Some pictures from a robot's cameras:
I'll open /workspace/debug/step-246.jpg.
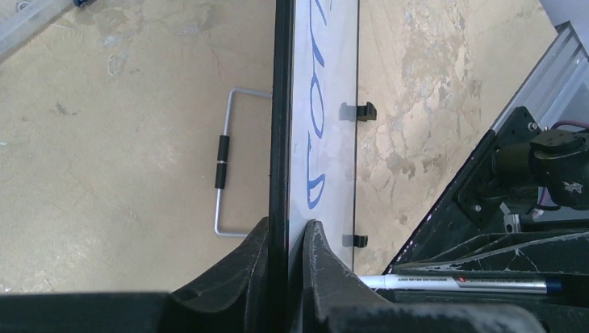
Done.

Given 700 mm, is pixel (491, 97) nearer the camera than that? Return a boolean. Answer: True
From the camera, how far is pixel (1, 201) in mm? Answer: 294 mm
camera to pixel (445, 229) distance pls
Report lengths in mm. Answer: 462 mm
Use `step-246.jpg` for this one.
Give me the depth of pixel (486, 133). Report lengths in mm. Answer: 503 mm
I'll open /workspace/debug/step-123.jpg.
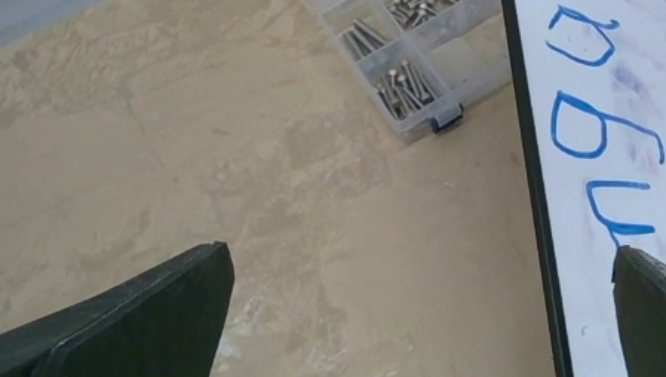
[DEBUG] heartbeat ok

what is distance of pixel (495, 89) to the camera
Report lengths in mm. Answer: 496 mm
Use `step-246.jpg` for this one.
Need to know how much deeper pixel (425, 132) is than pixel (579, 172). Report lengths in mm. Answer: 96 mm
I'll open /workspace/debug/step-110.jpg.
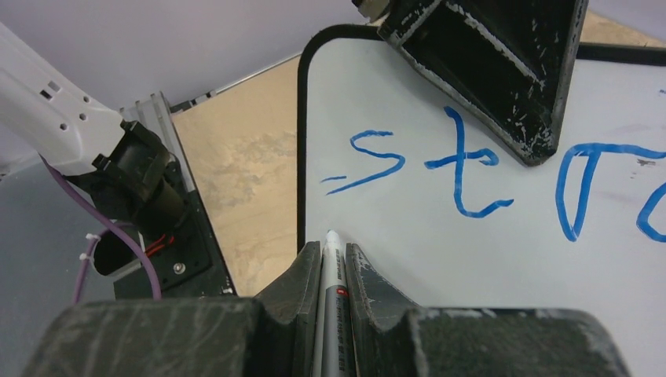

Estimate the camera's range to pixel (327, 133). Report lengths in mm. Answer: 174 mm
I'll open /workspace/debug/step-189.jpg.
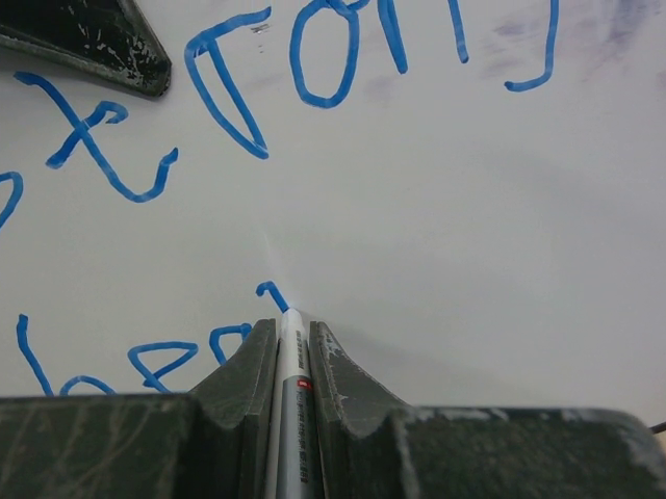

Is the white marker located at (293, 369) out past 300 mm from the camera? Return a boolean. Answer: False
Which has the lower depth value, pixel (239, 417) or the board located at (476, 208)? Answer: Pixel (239, 417)
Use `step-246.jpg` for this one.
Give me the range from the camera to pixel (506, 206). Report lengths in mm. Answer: 495 mm
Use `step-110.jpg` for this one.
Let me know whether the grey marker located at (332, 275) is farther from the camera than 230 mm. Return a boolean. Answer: False
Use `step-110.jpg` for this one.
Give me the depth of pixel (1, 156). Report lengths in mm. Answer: 558 mm
